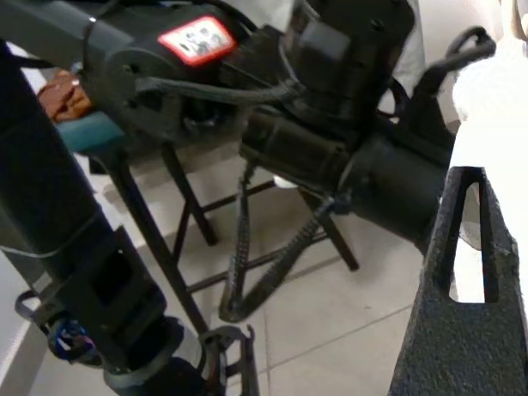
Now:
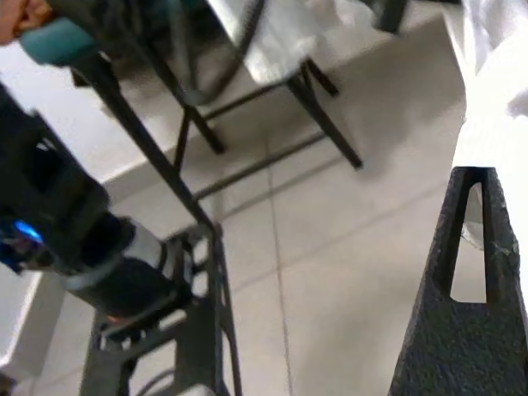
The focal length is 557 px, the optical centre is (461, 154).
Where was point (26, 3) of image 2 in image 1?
[68, 97]
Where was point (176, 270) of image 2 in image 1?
[213, 371]
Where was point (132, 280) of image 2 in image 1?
[174, 381]
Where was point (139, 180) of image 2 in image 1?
hidden
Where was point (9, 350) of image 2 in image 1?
out of view
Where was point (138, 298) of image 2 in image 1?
out of view
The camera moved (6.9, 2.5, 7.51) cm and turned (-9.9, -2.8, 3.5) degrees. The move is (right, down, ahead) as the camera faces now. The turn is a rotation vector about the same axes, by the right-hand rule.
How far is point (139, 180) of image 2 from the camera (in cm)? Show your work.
Same point in image 1: hidden, so can't triangulate
Depth by eye: about 170.5 cm
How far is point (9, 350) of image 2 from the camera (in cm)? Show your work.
Same point in image 1: out of view, so can't triangulate
Depth by eye: about 132.0 cm
